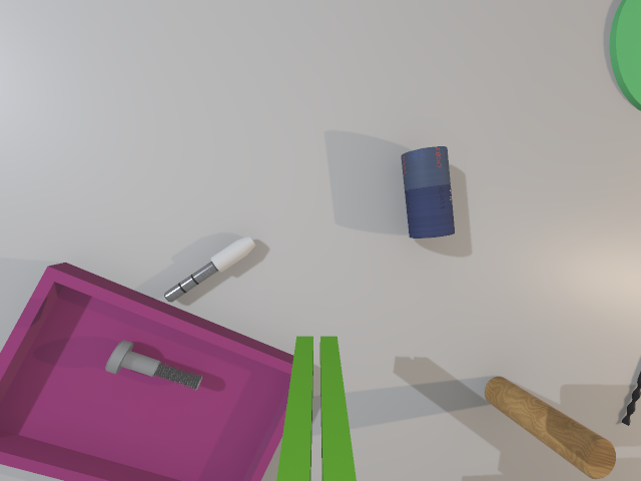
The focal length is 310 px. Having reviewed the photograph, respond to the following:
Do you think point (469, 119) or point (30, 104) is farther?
point (469, 119)

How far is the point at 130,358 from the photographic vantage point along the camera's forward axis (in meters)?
0.155

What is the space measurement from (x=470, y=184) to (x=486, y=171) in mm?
15

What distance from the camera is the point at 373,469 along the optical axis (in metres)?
0.203

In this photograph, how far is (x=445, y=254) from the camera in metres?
0.207

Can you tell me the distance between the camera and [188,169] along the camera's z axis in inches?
6.65

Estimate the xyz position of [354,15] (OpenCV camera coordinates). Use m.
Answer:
(0.020, -0.132, 0.185)

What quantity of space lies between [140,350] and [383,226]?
152 millimetres

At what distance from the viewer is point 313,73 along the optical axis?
7.14 inches

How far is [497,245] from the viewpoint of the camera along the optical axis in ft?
0.707

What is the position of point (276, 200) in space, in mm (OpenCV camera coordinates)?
(-25, -23, 180)

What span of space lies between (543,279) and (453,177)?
0.102 meters

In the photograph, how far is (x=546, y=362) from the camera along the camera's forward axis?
230 mm

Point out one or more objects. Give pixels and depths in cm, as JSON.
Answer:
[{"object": "battery", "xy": [428, 192], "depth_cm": 17.5}, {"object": "plug", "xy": [212, 268], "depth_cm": 16.6}, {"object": "cylinder", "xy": [553, 428], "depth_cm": 17.1}, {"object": "bolt", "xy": [148, 366], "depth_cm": 15.6}, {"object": "tray", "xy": [130, 408], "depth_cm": 16.6}]

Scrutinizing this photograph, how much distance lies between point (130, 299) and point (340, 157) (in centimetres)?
13.4

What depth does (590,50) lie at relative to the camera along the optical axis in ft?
0.737

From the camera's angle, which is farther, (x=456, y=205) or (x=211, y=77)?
(x=456, y=205)
